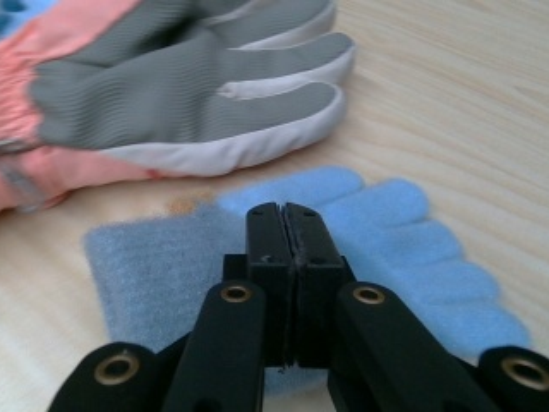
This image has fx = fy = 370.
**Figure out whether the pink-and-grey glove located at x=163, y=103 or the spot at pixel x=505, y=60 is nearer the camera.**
pink-and-grey glove located at x=163, y=103

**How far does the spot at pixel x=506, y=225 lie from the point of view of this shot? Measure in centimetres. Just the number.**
15.9

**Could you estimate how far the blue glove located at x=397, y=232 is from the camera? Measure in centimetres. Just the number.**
13.3

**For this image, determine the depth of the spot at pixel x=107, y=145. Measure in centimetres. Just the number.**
13.9

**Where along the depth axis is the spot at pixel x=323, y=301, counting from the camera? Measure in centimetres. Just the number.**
7.8

